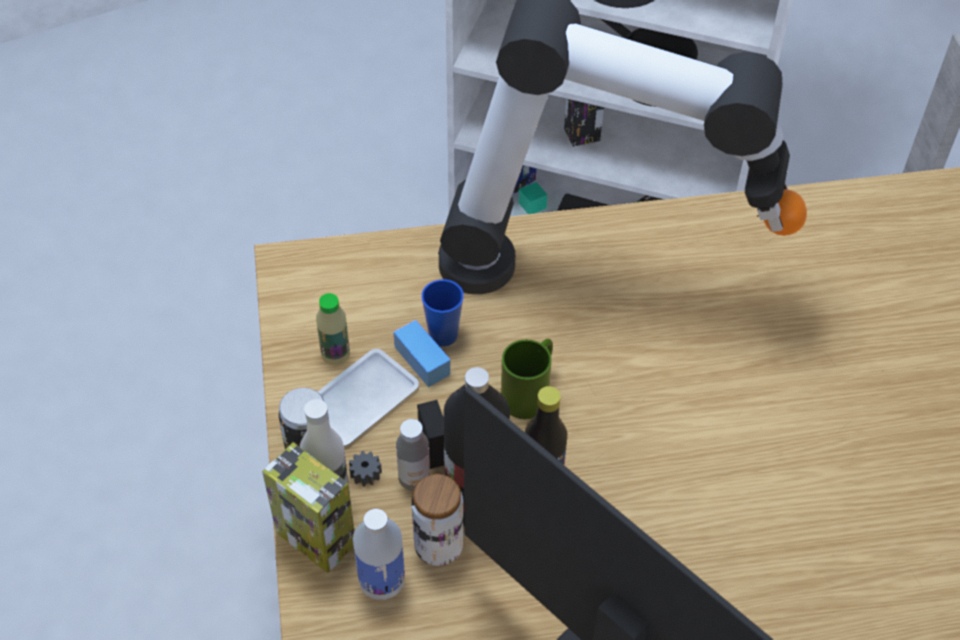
The distance from pixel (395, 382) to the cup at (442, 310) is 0.14 m.
Of pixel (189, 149) and the cup at (442, 310), nearest the camera position is the cup at (442, 310).
Looking at pixel (37, 514) and the bottle at (332, 330), the camera sits closer to the bottle at (332, 330).
The Euclidean distance from the tray at (367, 395) to the bottle at (332, 330) measures 0.12 m.
Measured point to point, pixel (686, 302) and pixel (933, 558) are 0.55 m apart.
Along the camera's viewing axis, pixel (686, 302) is 2.19 m out.
Between pixel (574, 21) and pixel (378, 354), the greater distance from the camera belongs to pixel (378, 354).
The distance from the camera to the tray at (367, 395) is 2.07 m.
